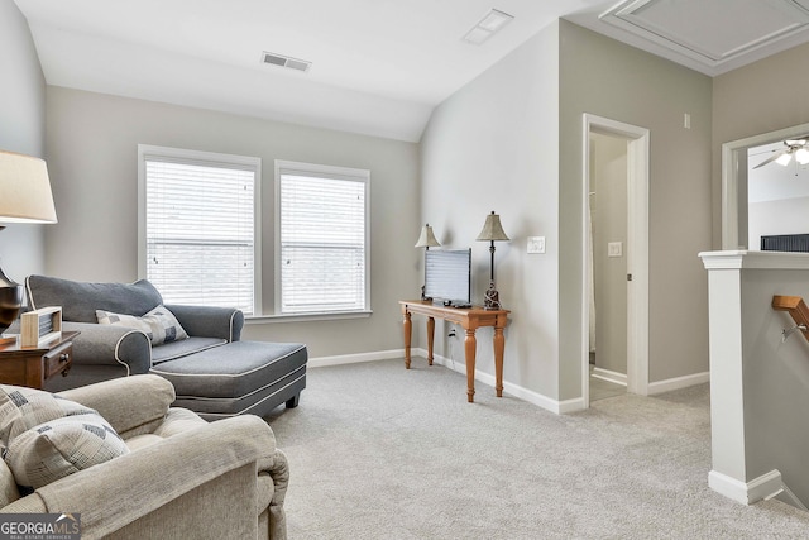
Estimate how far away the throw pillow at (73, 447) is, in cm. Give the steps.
Edge pixels: (9, 468), (113, 428)
Real size ≈ 21.6 cm
Size in the image = √((113 − 9)² + (468 − 428)²) = 111 px
Focal length ≈ 420 px
Distance = focal length × real size / size in the image = 420 × 21.6 / 111 = 81.7 cm
